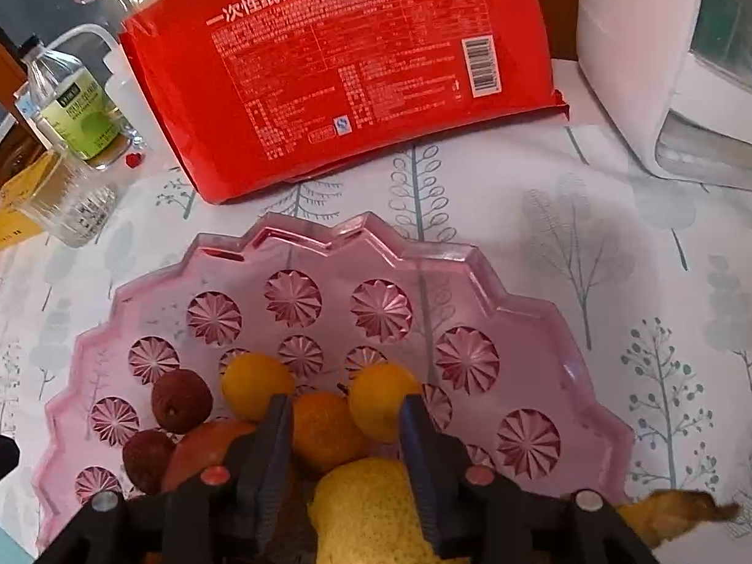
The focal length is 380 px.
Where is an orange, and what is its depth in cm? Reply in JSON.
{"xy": [380, 398], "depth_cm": 13.8}
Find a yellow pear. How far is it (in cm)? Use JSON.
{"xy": [374, 547], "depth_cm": 10.1}
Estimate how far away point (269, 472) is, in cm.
8.4
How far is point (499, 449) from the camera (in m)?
0.138
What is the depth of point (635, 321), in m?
0.170
